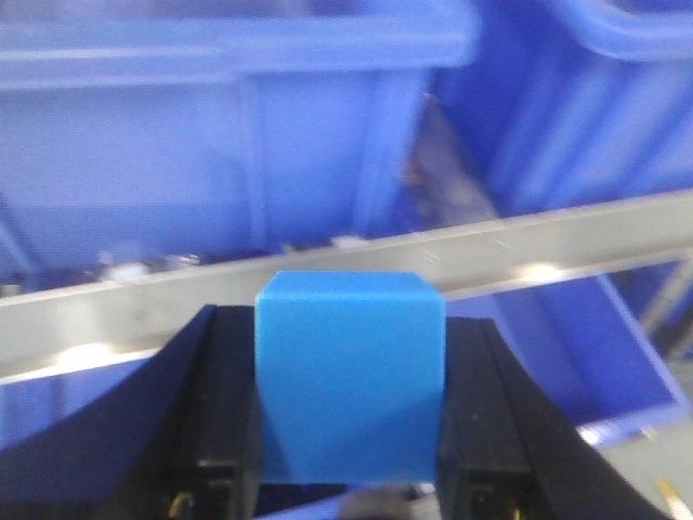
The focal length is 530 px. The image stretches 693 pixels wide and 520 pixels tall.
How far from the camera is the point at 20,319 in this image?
33.5 centimetres

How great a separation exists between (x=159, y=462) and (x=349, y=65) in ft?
0.781

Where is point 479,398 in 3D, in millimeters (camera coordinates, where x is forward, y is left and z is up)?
(87, -24, -26)

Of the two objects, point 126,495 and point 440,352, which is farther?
point 440,352

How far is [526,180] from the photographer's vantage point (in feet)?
1.253

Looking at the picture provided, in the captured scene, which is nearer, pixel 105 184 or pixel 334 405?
pixel 334 405

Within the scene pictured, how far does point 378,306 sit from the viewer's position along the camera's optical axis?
9.2cm

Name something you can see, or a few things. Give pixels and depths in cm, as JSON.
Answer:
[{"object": "light blue block", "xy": [350, 367], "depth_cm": 9.2}]

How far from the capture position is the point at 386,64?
0.280m

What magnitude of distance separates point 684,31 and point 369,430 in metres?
0.268

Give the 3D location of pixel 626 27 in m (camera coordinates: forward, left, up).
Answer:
(0.267, -0.145, 0.103)

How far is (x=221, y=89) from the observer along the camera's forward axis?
25.8 centimetres

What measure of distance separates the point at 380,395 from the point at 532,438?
0.085 feet

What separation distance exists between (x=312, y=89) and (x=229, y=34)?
50 mm

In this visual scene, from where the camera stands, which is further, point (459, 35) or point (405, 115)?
point (405, 115)

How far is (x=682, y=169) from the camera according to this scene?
1.052 feet

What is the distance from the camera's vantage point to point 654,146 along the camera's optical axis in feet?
1.183

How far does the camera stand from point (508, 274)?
16.44 inches
